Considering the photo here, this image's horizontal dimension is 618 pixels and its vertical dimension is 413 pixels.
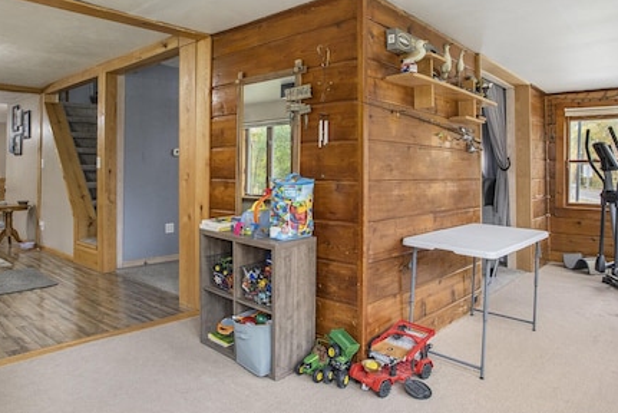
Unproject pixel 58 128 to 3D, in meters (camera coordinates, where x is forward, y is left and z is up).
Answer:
(5.75, 3.38, 1.06)

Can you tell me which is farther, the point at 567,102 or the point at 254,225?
the point at 567,102

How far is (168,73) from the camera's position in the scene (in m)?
5.30

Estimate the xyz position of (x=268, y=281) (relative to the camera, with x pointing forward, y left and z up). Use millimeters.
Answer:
(2622, 241, -440)

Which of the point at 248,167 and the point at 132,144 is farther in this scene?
the point at 132,144

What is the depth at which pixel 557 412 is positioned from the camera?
2.22 metres

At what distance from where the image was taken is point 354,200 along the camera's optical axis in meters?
2.53

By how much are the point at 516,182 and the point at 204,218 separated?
12.4ft

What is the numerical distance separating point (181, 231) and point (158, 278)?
4.03 feet

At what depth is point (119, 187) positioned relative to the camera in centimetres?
495

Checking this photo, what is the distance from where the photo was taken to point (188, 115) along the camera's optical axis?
3.57m

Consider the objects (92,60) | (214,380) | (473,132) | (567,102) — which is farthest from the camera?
(567,102)

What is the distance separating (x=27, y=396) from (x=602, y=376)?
3135 millimetres

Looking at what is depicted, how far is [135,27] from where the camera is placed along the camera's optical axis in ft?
11.1

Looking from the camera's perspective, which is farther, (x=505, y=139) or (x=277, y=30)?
(x=505, y=139)

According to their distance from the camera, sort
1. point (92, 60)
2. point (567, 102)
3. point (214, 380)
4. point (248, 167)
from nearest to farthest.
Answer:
point (214, 380), point (248, 167), point (92, 60), point (567, 102)

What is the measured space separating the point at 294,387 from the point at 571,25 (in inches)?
122

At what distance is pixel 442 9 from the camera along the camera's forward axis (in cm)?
279

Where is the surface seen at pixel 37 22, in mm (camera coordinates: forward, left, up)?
(3296, 2128, 1450)

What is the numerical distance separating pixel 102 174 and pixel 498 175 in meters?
4.50

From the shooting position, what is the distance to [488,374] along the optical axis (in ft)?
8.49

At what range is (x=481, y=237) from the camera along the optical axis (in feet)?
9.67

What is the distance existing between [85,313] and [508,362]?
3.13m
